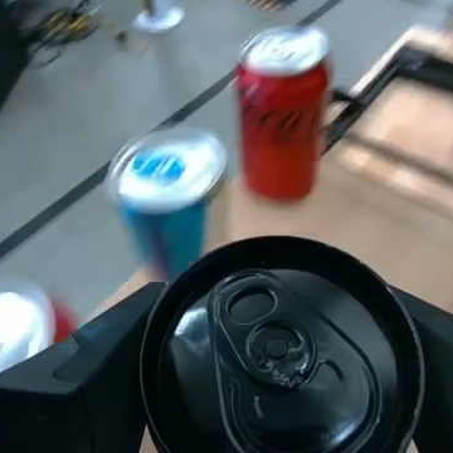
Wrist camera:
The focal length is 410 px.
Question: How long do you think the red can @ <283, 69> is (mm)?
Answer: 125

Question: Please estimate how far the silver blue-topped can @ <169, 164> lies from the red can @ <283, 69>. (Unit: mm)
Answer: 110

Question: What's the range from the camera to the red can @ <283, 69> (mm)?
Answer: 247

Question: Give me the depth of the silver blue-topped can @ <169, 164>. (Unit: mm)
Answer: 185

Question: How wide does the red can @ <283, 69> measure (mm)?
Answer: 56

